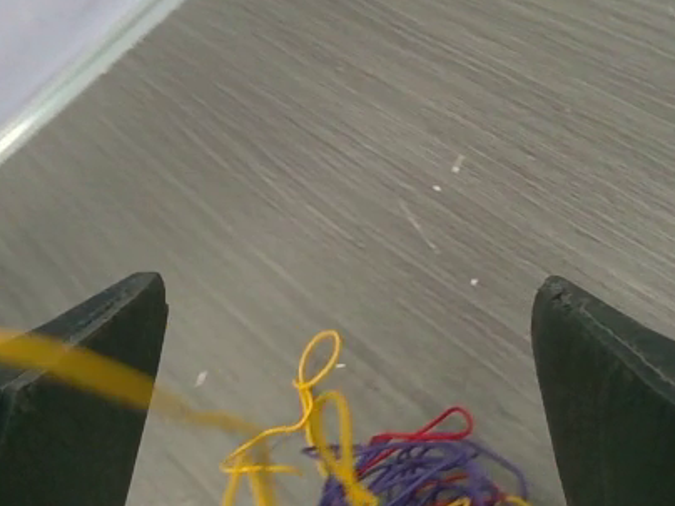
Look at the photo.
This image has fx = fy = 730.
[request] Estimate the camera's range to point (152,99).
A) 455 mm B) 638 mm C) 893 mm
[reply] A
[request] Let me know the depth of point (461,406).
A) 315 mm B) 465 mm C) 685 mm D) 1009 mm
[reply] A
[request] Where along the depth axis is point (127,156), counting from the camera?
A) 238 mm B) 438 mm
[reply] B
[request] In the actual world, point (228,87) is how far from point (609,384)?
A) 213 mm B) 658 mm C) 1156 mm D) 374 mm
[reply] D
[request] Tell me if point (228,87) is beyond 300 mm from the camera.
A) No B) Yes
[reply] B
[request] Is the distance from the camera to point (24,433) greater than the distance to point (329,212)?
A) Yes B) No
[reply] B
